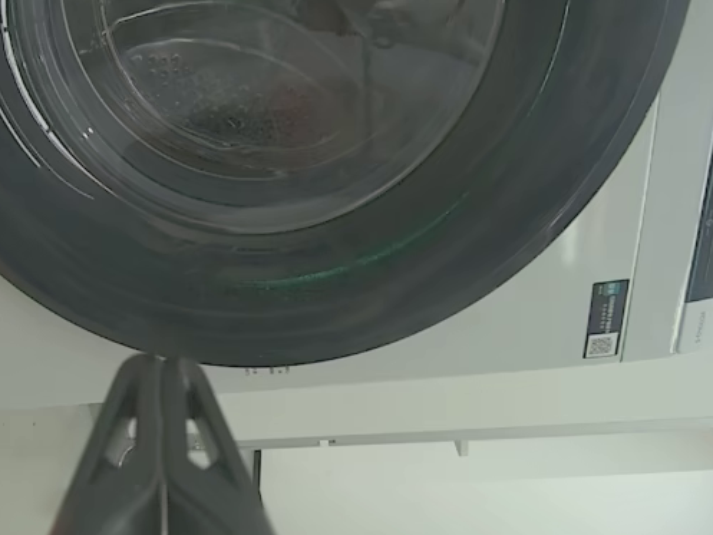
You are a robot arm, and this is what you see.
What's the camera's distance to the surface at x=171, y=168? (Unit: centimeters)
About 43.3 centimeters from the camera.
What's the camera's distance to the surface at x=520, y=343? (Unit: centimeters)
About 52.4 centimeters from the camera.
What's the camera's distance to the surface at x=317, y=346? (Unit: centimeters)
About 44.2 centimeters from the camera.
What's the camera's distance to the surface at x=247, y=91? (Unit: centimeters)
About 43.3 centimeters from the camera.
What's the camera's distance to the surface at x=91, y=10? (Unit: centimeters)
About 39.4 centimeters from the camera.
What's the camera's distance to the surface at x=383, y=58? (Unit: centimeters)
About 43.1 centimeters from the camera.
